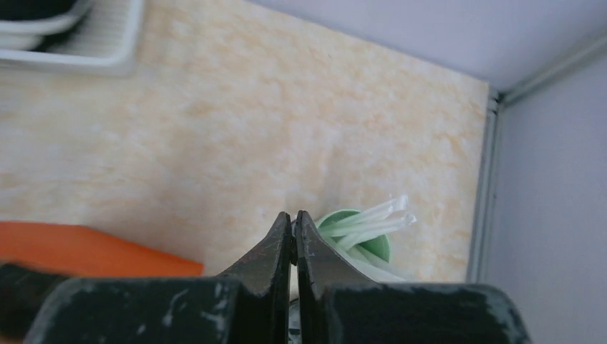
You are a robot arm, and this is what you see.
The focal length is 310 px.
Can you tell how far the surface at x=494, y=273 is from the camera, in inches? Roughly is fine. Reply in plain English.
That's 23 in.
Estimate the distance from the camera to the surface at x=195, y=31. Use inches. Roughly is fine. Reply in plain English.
Roughly 23 in.
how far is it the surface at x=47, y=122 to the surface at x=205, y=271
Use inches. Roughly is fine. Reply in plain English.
Around 14 in.
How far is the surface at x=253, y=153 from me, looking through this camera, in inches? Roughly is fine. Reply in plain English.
Approximately 22 in.
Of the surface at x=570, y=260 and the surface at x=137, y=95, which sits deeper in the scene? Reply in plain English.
the surface at x=137, y=95
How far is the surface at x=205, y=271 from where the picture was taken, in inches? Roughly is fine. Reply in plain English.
Somewhere near 19 in.
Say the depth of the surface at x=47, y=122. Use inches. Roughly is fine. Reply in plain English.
About 20 in.
